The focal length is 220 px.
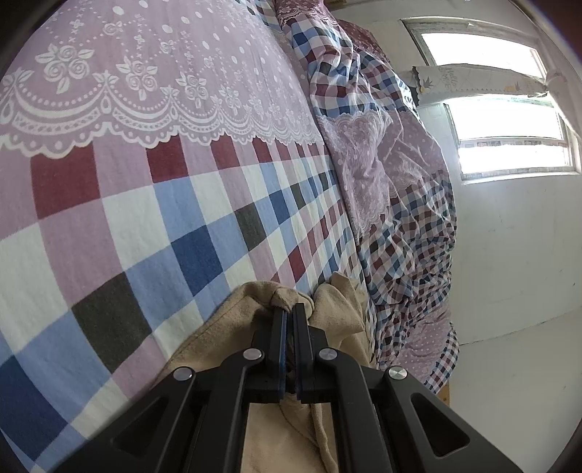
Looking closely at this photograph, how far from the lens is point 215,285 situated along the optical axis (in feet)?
0.330

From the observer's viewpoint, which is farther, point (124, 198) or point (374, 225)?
point (374, 225)

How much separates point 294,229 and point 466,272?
1334 mm

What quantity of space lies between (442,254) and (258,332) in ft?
2.691

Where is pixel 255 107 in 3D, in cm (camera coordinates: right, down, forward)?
(-2.6, -12.5, 16.3)

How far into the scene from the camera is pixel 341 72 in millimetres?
304

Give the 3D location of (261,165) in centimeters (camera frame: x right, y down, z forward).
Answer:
(-1.8, -6.6, 16.1)

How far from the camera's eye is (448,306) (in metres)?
0.837

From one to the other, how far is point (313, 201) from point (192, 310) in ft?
0.643

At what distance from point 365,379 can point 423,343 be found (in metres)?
0.911

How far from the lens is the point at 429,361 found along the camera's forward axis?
2.268 ft

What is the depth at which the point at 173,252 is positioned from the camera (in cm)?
8.1

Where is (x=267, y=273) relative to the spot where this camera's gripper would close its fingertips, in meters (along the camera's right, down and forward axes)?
(-0.012, -0.022, 0.014)

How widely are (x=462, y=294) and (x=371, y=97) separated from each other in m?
1.288

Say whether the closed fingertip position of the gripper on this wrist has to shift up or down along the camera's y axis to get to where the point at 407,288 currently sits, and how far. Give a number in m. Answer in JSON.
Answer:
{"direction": "down", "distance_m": 0.070}

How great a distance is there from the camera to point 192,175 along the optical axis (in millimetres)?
96

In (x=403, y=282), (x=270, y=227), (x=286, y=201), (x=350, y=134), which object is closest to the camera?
(x=270, y=227)

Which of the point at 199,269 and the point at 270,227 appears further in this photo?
the point at 270,227

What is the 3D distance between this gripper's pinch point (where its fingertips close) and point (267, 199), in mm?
81

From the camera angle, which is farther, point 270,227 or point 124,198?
point 270,227

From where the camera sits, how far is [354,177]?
37.4 cm

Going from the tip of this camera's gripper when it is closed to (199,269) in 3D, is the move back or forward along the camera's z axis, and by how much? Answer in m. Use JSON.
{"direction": "back", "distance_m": 0.037}

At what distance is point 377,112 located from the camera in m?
0.379

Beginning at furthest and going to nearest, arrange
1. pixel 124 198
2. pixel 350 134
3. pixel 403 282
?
1. pixel 403 282
2. pixel 350 134
3. pixel 124 198

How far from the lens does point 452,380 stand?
0.982 m

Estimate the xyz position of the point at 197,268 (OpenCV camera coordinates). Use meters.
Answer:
(-0.038, 0.007, 0.092)

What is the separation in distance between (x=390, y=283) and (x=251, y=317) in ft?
1.631
